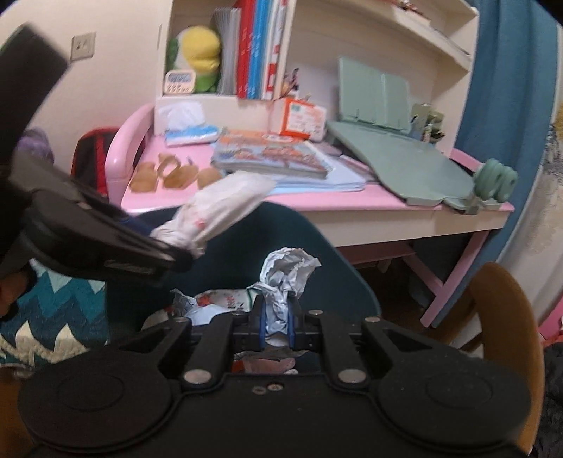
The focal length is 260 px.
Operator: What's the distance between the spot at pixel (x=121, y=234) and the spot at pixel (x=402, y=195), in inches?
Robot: ~17.1 in
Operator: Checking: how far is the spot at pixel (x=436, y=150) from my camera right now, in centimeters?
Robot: ~76.3 cm
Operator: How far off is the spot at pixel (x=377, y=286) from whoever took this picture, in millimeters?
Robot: ~1329 mm
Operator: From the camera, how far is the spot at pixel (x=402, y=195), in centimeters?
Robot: ~42.3 cm
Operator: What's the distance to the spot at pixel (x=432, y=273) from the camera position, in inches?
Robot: ~44.0 in
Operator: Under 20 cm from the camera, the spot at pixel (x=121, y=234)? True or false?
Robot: true
